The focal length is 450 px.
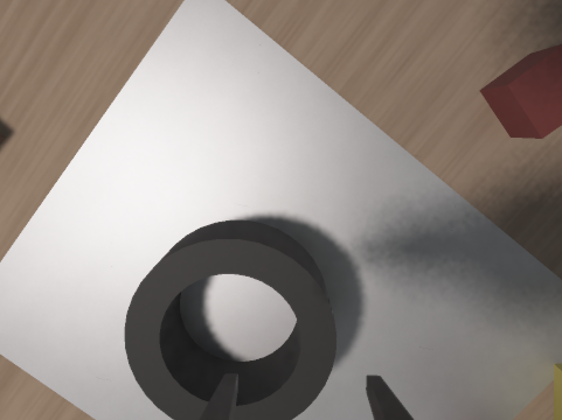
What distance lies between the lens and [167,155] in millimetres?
271

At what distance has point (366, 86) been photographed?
264 mm

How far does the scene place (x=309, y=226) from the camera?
0.914ft

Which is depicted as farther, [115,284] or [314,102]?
[115,284]

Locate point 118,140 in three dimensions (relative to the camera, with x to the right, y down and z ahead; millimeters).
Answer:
(-97, -42, 270)

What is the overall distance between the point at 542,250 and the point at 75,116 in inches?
11.63

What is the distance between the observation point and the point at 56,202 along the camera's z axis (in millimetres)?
277

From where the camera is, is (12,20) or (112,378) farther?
(112,378)

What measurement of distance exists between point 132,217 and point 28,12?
131 mm

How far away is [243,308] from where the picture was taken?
11.36 inches

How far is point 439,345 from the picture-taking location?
292 millimetres

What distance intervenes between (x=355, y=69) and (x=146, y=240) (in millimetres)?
163

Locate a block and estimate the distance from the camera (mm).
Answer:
(535, 93), 231 mm

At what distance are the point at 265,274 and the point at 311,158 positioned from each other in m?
0.08

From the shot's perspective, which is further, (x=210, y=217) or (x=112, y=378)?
(x=112, y=378)

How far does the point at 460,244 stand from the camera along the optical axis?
0.28 meters

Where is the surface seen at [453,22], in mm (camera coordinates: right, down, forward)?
(98, -106, 257)

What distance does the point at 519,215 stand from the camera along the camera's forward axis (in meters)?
0.28
